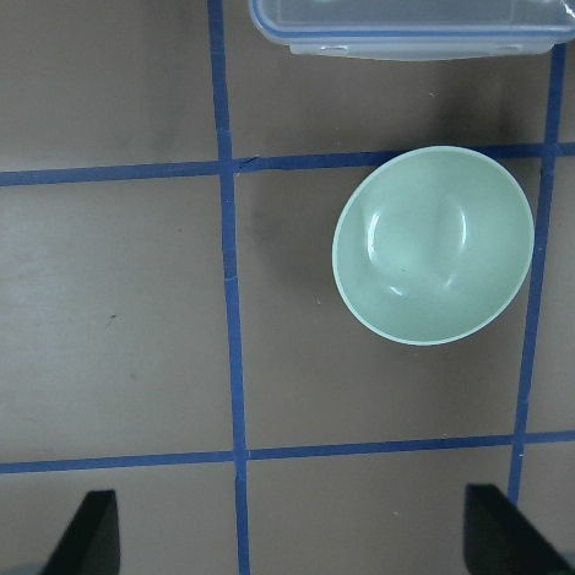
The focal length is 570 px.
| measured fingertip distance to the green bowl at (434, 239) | 12.5in |
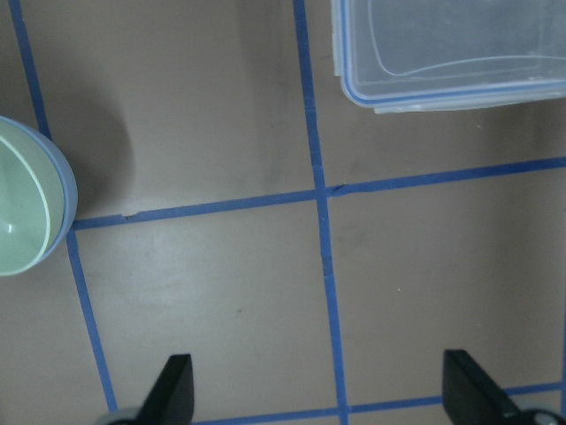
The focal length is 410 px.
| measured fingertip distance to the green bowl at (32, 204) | 12.9in |
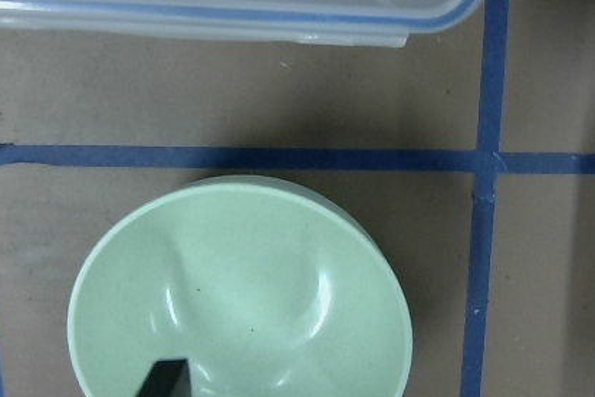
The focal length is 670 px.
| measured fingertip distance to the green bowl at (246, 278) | 6.4in |
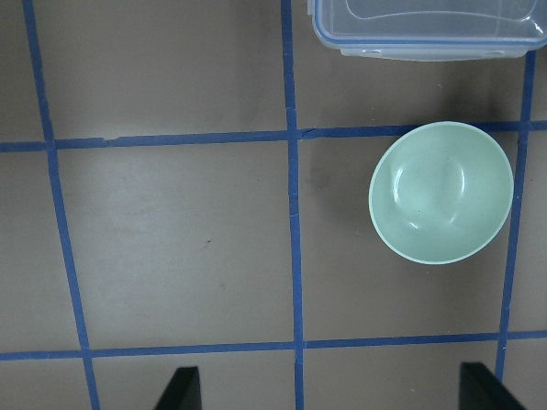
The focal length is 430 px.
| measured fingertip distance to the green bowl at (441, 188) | 13.2in |
